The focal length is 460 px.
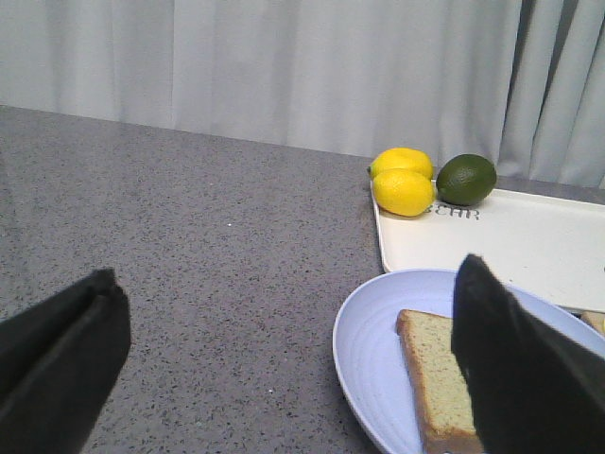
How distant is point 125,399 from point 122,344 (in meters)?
0.236

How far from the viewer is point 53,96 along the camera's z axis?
73.1cm

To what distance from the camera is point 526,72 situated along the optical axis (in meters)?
0.683

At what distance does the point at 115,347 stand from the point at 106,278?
0.014 m

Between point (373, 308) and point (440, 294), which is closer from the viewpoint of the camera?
point (373, 308)

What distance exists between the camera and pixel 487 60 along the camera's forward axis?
0.675m

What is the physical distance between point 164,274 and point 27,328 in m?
0.355

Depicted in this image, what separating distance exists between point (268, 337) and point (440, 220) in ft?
0.988

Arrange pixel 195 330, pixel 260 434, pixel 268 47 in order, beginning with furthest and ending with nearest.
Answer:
pixel 268 47, pixel 195 330, pixel 260 434

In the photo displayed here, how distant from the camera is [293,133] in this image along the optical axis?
2.447ft

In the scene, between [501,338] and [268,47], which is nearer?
[501,338]

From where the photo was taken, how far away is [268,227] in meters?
0.508

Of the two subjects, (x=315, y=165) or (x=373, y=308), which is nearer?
(x=373, y=308)

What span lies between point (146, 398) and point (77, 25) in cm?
58.5

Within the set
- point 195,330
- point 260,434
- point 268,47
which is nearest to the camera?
point 260,434

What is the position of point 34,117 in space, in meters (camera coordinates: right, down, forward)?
(-0.410, -0.135, 0.713)

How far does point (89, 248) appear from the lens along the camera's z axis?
1.418 feet

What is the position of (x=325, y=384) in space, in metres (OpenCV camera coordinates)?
(0.016, 0.125, 0.326)

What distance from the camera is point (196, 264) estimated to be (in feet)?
1.415

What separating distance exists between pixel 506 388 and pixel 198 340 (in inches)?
11.63

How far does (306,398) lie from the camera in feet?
1.028

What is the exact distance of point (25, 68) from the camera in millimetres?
711

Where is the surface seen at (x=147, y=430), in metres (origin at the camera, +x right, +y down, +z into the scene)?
(-0.092, 0.133, 0.278)
